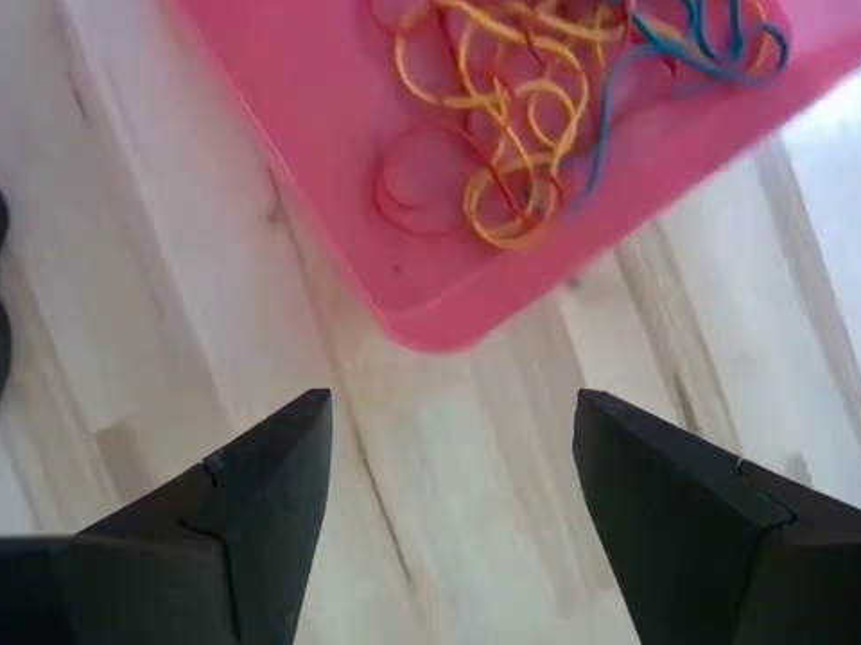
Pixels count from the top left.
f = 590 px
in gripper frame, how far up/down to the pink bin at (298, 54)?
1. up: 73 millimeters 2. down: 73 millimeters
1.
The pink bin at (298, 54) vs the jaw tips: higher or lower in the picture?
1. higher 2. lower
1.
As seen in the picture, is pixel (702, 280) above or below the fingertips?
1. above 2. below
1.
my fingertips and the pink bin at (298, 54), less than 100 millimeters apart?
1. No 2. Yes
1.
